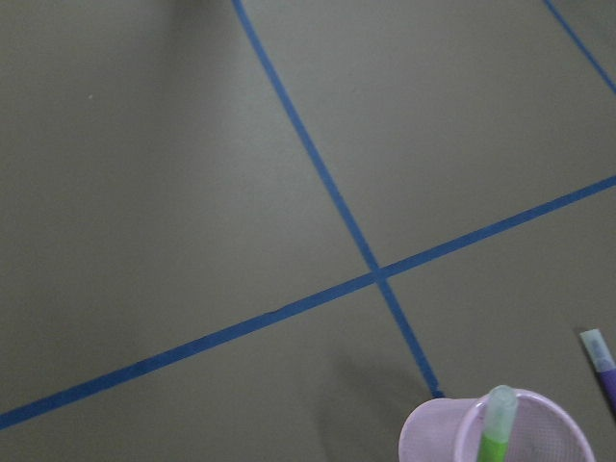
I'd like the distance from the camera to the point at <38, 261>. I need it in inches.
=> approximately 13in
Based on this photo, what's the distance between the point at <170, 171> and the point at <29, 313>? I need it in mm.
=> approximately 146mm
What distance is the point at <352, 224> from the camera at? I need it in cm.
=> approximately 38cm
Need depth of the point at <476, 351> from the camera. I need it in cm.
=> approximately 36cm
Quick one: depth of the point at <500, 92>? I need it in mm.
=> approximately 442mm
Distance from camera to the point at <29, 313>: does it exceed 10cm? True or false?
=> true
